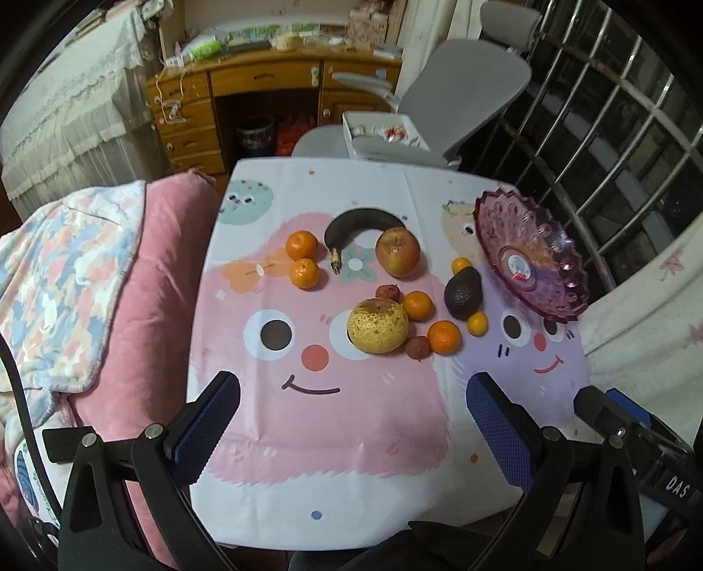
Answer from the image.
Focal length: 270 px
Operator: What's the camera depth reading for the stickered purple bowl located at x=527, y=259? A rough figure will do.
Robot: Close to 443 millimeters.
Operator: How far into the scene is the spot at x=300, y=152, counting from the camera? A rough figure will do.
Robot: It's roughly 802 millimeters from the lens.
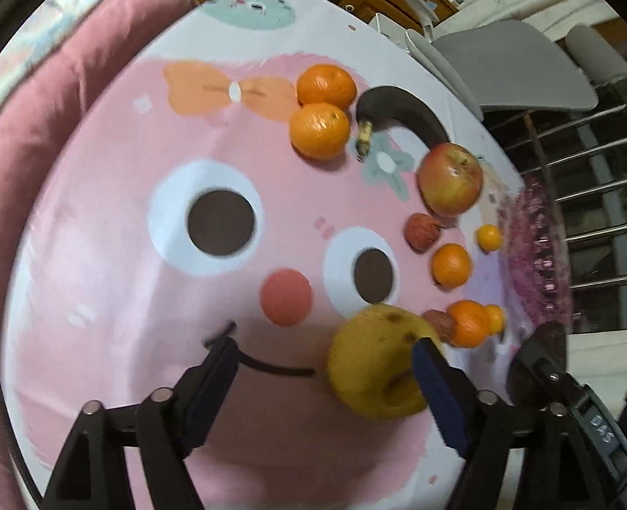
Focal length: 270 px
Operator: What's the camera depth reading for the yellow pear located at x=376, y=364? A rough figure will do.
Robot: Close to 119 millimeters.
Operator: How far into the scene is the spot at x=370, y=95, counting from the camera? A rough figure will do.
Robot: It's roughly 204 millimeters from the lens.
